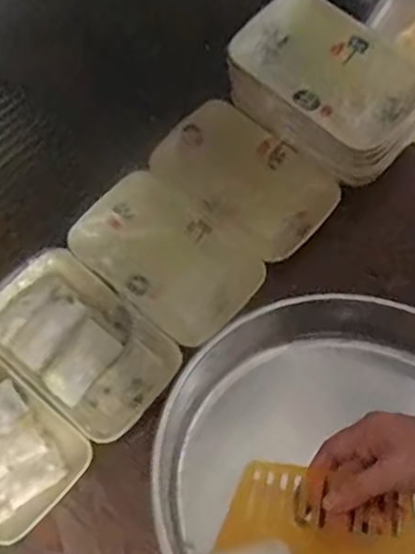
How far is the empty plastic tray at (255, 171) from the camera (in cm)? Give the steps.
Edges: (175, 126), (315, 233)
Real size ≈ 18.7 cm
Size in the image = √((315 − 175)² + (233 − 126)²) = 176 px
Focal length ≈ 630 px
Depth = focal length × real size / size in the image = 630 × 18.7 / 176 = 66.9 cm
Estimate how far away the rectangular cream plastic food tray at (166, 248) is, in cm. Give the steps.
Edges: (100, 197), (238, 314)
Real size ≈ 18.5 cm
Size in the image = √((238 − 100)² + (314 − 197)²) = 181 px
Depth = focal length × real size / size in the image = 630 × 18.5 / 181 = 64.4 cm
